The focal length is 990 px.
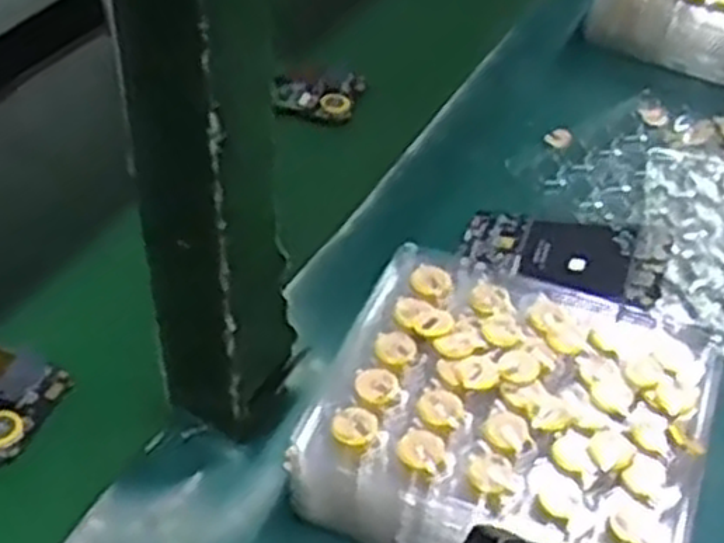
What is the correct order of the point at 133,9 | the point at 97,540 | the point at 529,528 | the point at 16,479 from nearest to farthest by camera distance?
the point at 133,9, the point at 529,528, the point at 97,540, the point at 16,479

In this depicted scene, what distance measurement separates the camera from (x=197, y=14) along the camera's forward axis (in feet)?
1.102

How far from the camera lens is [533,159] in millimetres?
679

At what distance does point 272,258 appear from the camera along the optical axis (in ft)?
1.464

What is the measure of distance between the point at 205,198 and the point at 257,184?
1.20 inches

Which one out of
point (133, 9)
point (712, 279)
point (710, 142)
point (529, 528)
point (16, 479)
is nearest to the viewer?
point (133, 9)

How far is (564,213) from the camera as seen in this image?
2.079 feet

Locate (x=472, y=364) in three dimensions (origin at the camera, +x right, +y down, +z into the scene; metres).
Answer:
(0.052, 0.044, 0.464)

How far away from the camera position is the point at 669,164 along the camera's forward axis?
0.671m

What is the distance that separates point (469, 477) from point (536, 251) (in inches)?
8.29

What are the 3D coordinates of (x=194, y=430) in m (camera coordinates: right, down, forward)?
(-0.082, 0.078, 0.490)

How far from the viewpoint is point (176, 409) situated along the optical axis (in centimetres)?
49.2

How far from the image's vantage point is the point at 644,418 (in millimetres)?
444

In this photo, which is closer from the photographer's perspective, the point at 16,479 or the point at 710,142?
the point at 16,479

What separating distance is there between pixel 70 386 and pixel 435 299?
20.1 cm

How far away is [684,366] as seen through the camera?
0.471 meters

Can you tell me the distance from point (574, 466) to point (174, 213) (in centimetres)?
20.2

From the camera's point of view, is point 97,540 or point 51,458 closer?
point 97,540

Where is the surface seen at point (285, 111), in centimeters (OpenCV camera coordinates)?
(-5.6, -11.8, 74.1)

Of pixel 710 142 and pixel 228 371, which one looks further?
pixel 710 142

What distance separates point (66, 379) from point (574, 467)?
0.902ft

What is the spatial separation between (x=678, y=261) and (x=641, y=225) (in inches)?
1.30

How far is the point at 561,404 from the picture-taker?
1.473 ft
